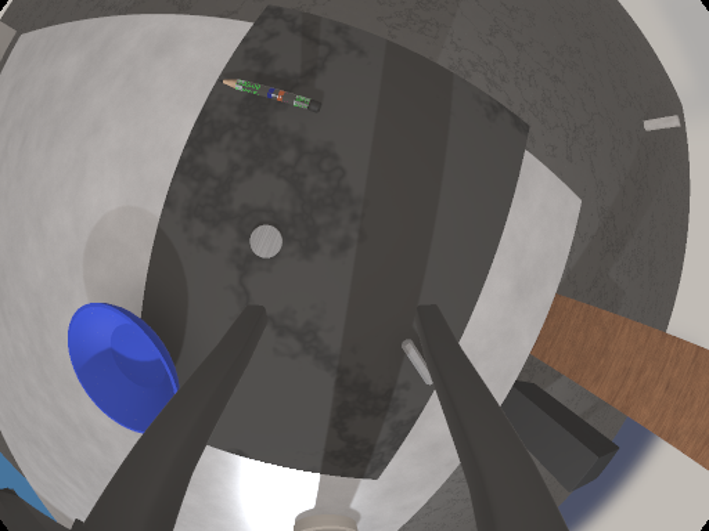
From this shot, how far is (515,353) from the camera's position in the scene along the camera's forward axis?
24.5 centimetres

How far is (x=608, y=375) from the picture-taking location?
27.44 inches

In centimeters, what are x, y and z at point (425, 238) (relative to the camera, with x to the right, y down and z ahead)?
(5.5, -2.1, 20.4)

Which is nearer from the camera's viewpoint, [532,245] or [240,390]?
[240,390]

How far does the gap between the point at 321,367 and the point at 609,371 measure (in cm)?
123.2

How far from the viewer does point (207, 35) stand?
0.15 m

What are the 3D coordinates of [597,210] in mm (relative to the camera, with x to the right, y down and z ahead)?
(1472, -331, 1155)

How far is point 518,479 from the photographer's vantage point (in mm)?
38

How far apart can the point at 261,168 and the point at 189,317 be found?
0.420ft

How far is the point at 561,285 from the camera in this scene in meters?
1.17

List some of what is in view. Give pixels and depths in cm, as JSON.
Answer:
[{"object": "pencil", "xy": [274, 94], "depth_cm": 16.2}, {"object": "coin", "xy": [266, 241], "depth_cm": 18.4}, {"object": "bowl", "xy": [121, 364], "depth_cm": 17.4}]

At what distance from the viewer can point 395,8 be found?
0.82 metres

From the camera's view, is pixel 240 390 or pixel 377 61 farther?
pixel 240 390

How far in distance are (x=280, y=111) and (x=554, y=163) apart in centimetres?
144.5

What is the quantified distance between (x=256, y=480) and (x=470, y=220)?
34.5 centimetres

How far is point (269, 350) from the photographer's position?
0.20 m

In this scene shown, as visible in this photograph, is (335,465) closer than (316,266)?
No

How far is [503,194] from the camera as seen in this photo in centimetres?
21.0
